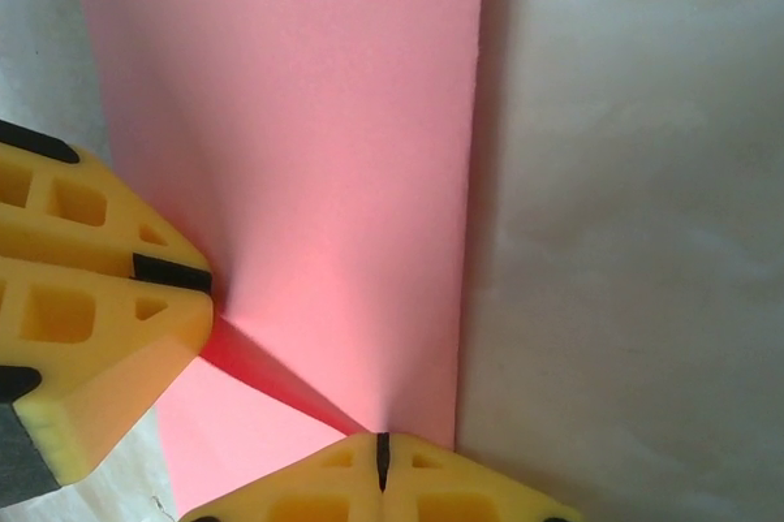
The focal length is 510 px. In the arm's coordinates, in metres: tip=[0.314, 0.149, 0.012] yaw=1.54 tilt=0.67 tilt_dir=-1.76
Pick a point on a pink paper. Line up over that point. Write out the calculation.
Pink paper: at (287, 90)
Where the gripper would land: (393, 454)
Gap right in the picture: about -0.021 m
Gap up in the picture: about 0.064 m
Picture right, in the arm's axes = (cos(yaw), sin(yaw)) = (cos(1.54), sin(1.54)) = (0.031, 1.000)
Picture up, in the arm's axes = (-sin(yaw), cos(yaw)) = (-1.000, 0.031)
Move = gap right * picture right + gap up * picture up = -0.021 * (0.031, 1.000) + 0.064 * (-1.000, 0.031) = (-0.065, -0.019) m
New position = tip + move = (0.314, 0.149) + (-0.065, -0.019) = (0.249, 0.130) m
Distance to move = sqrt((-0.065)^2 + (-0.019)^2) = 0.068 m
Already lined up (within 0.02 m)? 0.068 >= 0.02, so no
